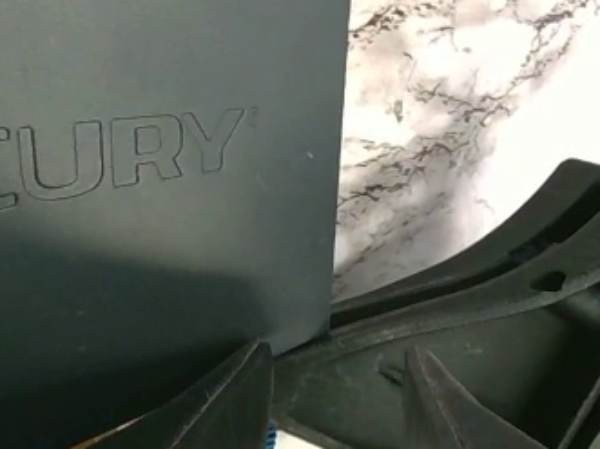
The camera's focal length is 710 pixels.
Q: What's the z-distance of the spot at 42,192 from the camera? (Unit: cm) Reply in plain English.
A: The depth of the spot at 42,192 is 10.8cm.
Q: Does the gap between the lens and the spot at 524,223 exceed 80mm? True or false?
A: True.
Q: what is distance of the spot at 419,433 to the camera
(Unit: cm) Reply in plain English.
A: From the lens, the spot at 419,433 is about 10.6cm away.
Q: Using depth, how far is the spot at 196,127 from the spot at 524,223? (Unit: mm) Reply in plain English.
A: The estimated distance from the spot at 524,223 to the spot at 196,127 is 111mm.
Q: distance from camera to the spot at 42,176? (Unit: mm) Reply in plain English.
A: Along the camera's viewing axis, the spot at 42,176 is 107mm out.
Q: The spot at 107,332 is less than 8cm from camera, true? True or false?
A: False.
